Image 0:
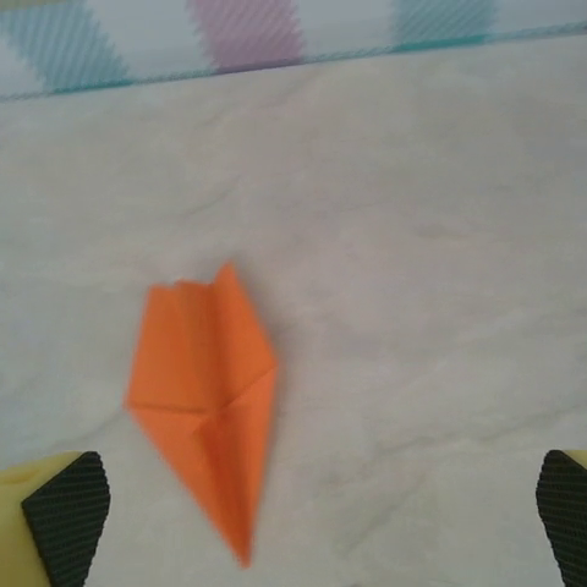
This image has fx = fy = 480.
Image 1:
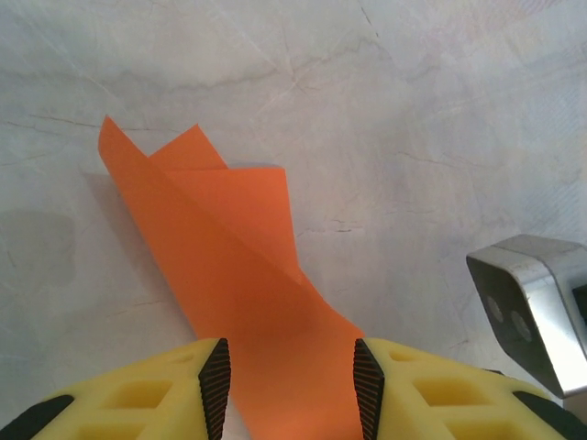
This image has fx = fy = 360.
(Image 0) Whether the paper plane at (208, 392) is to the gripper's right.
No
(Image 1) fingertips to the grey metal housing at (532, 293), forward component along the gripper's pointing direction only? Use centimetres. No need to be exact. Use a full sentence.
Along the gripper's pointing direction, the grey metal housing at (532, 293) lies ahead of the fingertips by 1 cm.
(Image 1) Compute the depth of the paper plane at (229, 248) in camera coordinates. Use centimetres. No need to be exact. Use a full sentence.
The depth of the paper plane at (229, 248) is 13 cm.
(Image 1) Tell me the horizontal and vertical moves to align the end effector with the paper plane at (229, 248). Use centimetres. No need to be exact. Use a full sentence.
For the TCP to aim directly at the paper plane at (229, 248), the required in-plane correction is 2 cm to the left and 1 cm up.
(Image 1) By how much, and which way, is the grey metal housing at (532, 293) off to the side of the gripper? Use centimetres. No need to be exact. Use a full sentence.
For the fingers to line up with the grey metal housing at (532, 293), the hand should shift 7 cm to the right.
